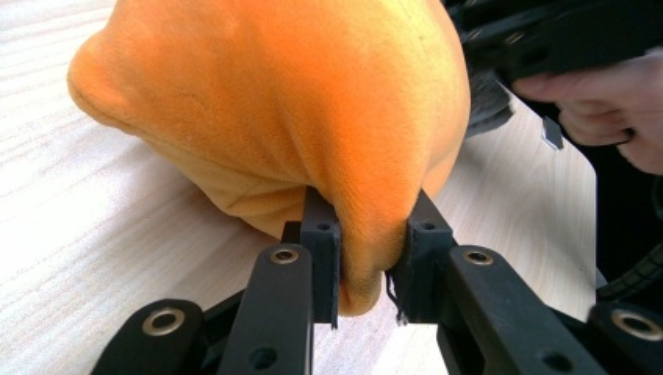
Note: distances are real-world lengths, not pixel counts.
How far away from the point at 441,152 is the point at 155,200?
0.372 ft

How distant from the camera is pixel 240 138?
0.272 feet

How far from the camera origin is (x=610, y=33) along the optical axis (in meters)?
0.14

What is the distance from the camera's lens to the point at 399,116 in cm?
7.3

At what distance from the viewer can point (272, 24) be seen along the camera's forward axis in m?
0.08

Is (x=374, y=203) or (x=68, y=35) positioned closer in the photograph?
(x=374, y=203)

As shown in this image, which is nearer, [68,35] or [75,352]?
[75,352]

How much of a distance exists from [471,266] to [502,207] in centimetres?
20.2

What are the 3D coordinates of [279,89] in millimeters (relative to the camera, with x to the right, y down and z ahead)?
(-13, -24, 84)

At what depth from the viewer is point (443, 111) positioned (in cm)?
8.3

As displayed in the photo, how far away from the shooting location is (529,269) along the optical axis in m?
0.22

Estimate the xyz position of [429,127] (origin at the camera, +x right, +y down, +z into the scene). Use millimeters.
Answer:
(22, -14, 77)

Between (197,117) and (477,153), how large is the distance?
242 millimetres

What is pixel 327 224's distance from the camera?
3.14 inches

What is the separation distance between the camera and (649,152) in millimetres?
188

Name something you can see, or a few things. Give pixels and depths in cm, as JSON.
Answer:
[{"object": "orange cloth", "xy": [297, 100], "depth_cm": 7.4}]

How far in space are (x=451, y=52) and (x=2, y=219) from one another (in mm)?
150

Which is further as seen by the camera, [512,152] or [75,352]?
[512,152]
